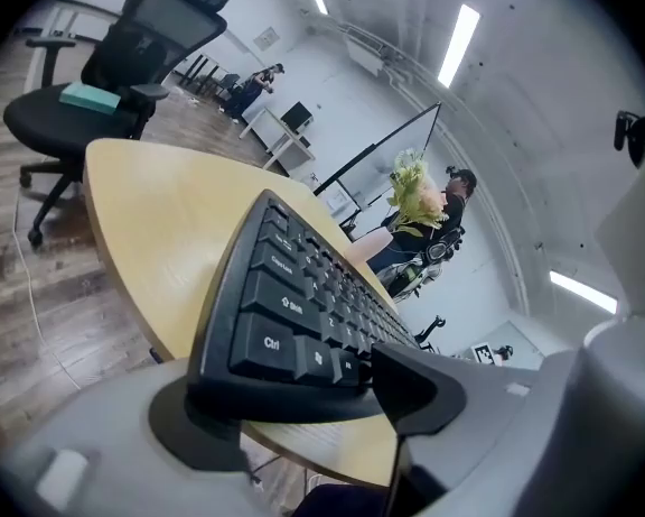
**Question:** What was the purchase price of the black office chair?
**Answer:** The price of the chair cannot be determined from the photo.

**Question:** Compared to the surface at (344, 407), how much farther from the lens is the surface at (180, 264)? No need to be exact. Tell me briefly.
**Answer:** About 1 inch.

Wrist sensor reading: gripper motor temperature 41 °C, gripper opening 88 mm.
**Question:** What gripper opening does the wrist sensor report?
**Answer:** 88 mm

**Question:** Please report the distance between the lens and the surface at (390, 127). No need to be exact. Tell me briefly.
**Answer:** Its depth is about 103 inches.

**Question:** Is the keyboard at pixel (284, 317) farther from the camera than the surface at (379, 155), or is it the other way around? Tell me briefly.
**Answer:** The surface at (379, 155), by depth.

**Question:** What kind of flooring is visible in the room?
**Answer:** Wood-look plank flooring

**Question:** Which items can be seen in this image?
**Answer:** A keyboard, a table, flowers, an office chair, a teal box, people and ceiling lights

